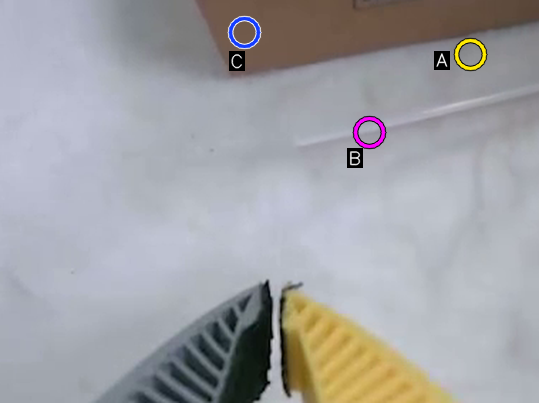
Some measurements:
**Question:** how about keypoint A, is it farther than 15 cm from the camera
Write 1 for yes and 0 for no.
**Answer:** 1

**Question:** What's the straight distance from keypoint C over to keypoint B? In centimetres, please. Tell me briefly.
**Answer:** Approximately 5.8 cm.

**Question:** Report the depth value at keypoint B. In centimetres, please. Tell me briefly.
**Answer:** I'd estimate 23.3 cm.

